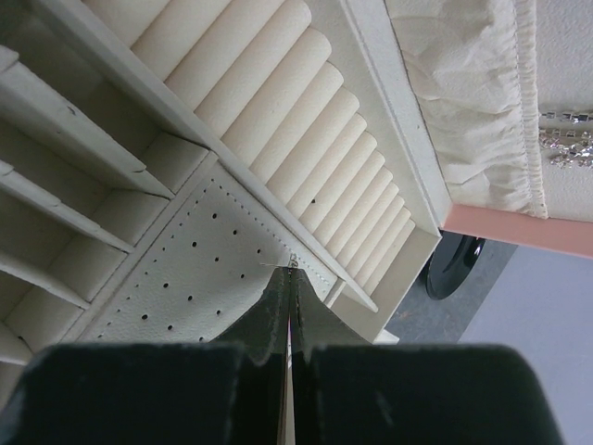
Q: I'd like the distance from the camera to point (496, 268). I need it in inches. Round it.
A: 26 in.
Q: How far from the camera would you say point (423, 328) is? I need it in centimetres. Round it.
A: 52 cm.
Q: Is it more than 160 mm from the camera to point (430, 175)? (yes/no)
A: Yes.
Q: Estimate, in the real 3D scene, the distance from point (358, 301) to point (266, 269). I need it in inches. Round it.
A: 4 in.
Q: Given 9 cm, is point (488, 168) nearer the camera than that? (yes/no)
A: No.
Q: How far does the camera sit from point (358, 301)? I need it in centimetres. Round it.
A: 23 cm.
